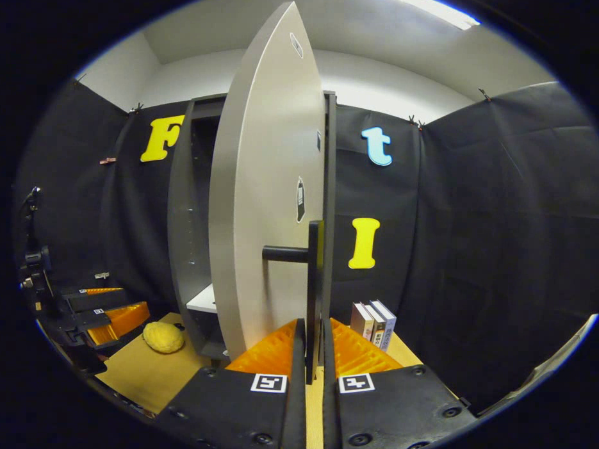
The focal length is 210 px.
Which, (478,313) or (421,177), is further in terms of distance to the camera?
(421,177)

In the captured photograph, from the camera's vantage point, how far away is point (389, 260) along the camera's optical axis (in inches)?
42.33

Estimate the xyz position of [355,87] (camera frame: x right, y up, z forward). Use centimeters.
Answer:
(36.8, 110.4, 110.8)

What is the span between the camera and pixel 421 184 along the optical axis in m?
1.10

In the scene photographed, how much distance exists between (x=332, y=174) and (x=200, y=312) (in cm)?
59.9

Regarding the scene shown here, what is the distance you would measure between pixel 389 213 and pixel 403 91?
1.19 metres

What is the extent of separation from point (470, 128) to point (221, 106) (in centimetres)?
113.1

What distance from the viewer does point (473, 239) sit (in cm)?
68.5

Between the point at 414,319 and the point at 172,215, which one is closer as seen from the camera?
the point at 172,215

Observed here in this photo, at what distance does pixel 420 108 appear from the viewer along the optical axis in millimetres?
1152

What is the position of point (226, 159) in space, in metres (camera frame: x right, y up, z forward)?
(-0.038, 0.037, 0.096)

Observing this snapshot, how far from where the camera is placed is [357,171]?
1061 mm

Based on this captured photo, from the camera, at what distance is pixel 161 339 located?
50.1cm

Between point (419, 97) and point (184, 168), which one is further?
point (419, 97)

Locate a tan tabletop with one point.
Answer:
(147, 376)

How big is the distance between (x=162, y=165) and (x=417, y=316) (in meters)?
1.70

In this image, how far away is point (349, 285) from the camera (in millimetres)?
1056

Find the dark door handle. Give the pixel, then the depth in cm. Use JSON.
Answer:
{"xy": [313, 280], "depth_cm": 11.3}

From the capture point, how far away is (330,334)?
0.10m
